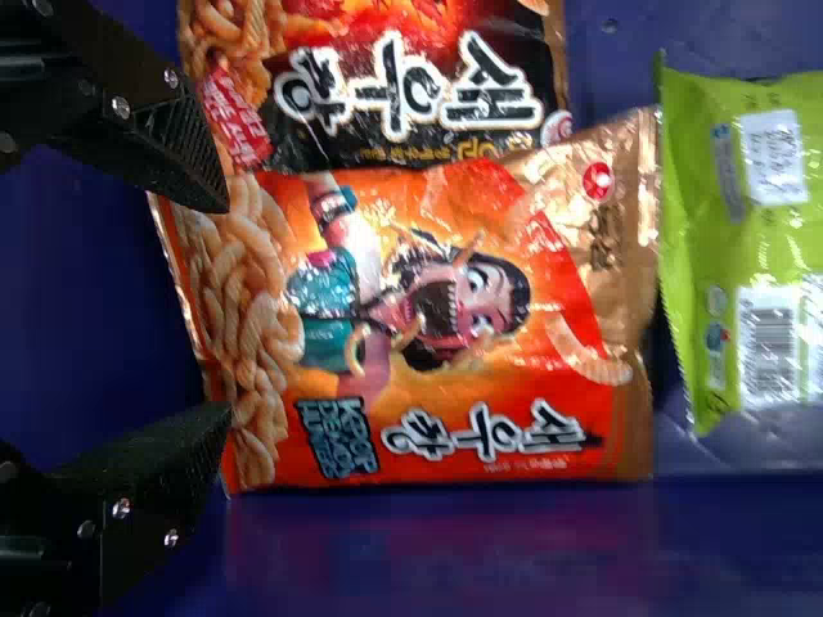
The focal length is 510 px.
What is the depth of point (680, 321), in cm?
22.1
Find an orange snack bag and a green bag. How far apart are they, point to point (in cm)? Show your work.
Orange snack bag: pixel (437, 348), depth ≈ 21.4 cm
Green bag: pixel (741, 257), depth ≈ 20.5 cm
Gap across the image ≈ 12.9 cm
Depth gap = 21.4 − 20.5 = 0.9 cm
Straight-line distance = √(gap across the image² + depth gap²) = √(12.9² + 0.9²) = 12.9 cm
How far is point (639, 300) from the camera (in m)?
0.215
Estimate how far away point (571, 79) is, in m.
0.275
